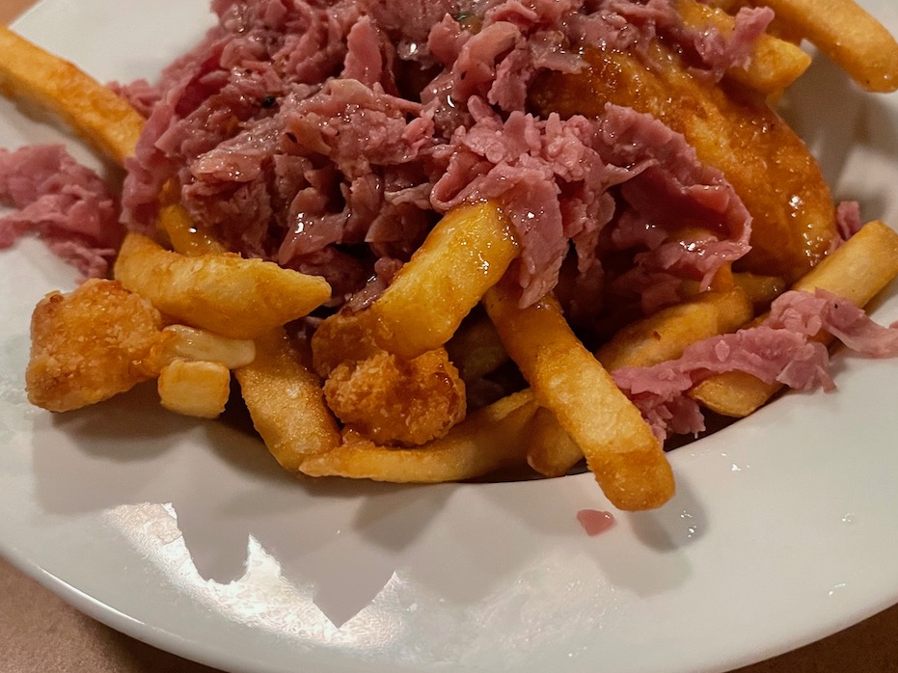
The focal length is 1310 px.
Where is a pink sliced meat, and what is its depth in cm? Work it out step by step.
Pixel: (448, 99)
Endpoints: (144, 113), (747, 56)
Size in the image = √((747 - 144)² + (113 - 56)²) = 606 px
Physical size ≈ 14.1 cm
Distance from the camera = focal length × physical size / size in the image = 1310 × 14.1 / 606 = 30.5 cm
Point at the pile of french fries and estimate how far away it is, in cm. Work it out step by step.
Pixel: (453, 270)
Endpoints: (34, 357), (887, 227)
Size in the image = √((887 - 34)² + (357 - 227)²) = 863 px
Physical size ≈ 18.4 cm
Distance from the camera = focal length × physical size / size in the image = 1310 × 18.4 / 863 = 27.9 cm
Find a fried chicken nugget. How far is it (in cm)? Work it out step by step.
Pixel: (398, 396)
Endpoints: (324, 393), (466, 399)
Size in the image = √((466 - 324)² + (399 - 393)²) = 142 px
Physical size ≈ 2.9 cm
Distance from the camera = focal length × physical size / size in the image = 1310 × 2.9 / 142 = 26.8 cm
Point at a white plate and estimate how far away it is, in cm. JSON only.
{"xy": [521, 548], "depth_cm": 25.6}
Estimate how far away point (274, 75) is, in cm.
31.5
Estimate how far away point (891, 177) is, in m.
0.326
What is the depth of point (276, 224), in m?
0.307
